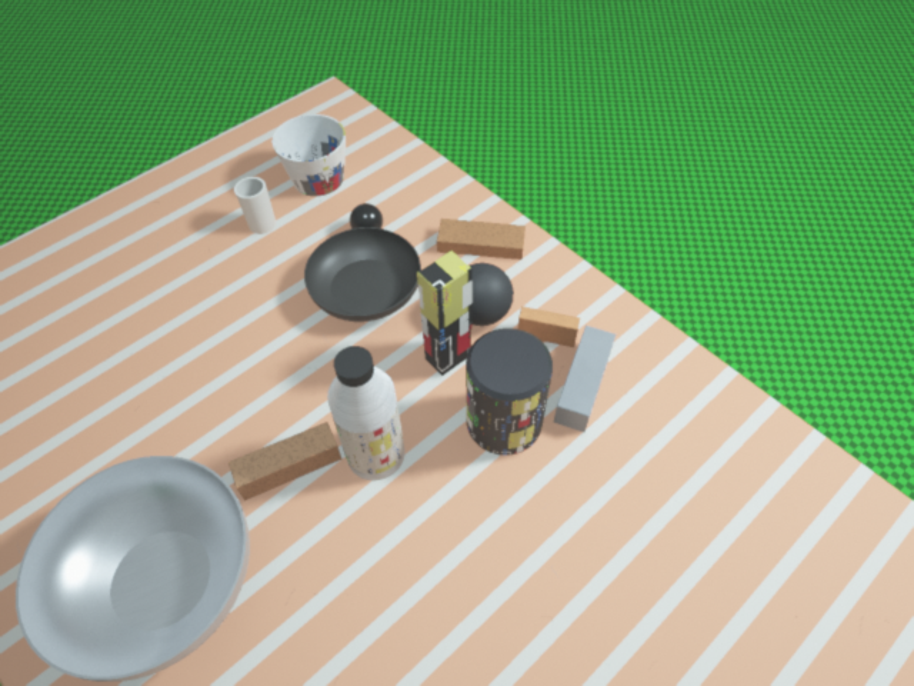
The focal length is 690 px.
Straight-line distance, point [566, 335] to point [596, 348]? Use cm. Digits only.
4
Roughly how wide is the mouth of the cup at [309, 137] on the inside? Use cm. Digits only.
8
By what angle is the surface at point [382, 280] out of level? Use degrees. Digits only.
0
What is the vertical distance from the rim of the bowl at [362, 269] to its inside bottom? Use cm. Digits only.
3
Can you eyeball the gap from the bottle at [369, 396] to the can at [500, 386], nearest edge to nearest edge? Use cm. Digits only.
6
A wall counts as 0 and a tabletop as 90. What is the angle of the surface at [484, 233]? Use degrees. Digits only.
90
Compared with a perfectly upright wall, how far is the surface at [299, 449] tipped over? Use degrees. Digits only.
90
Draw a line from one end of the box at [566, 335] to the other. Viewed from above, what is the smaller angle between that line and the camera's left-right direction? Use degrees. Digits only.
15
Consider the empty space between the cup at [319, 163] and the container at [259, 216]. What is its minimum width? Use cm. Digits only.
4
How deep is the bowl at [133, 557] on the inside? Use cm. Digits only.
6
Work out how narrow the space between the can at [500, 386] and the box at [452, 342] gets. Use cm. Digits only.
4
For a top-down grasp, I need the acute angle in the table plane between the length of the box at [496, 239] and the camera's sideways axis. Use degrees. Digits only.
8
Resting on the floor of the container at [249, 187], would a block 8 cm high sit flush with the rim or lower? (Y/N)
N.
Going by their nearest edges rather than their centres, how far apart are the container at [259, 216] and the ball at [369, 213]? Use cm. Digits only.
9
